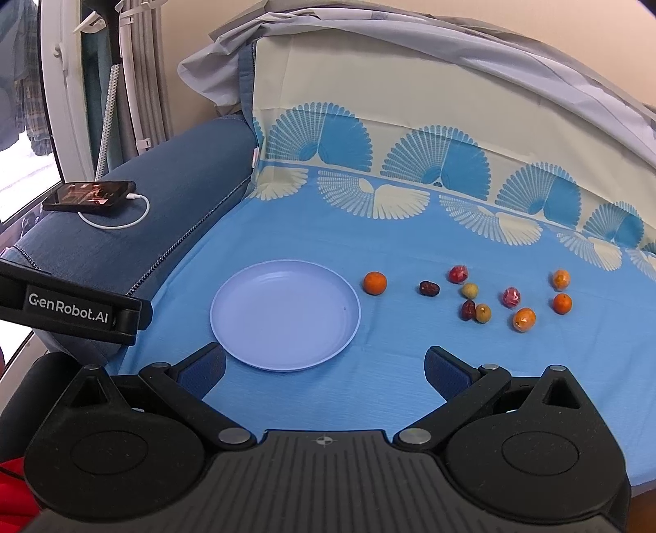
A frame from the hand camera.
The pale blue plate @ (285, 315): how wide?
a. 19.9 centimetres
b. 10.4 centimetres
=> a
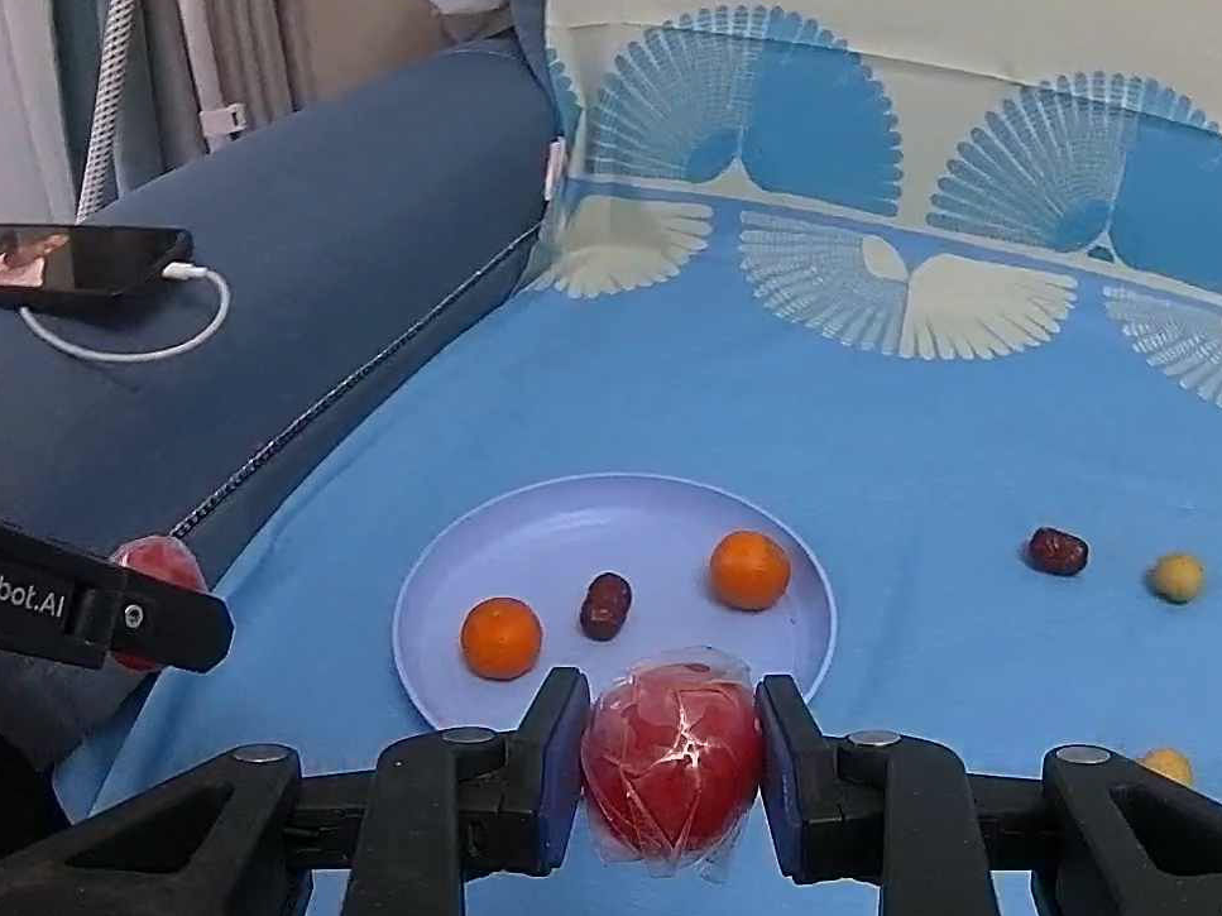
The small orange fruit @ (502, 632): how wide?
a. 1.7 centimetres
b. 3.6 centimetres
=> b
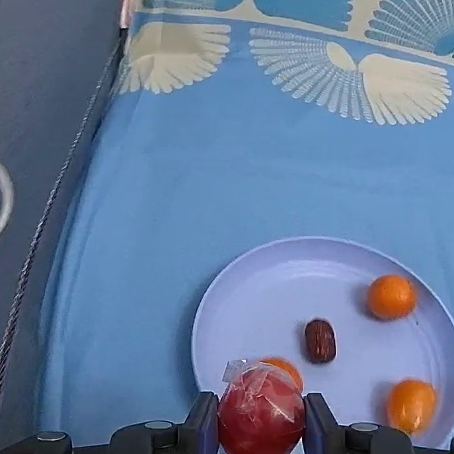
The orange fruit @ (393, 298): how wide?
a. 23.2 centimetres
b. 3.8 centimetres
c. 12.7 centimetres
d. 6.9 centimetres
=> b
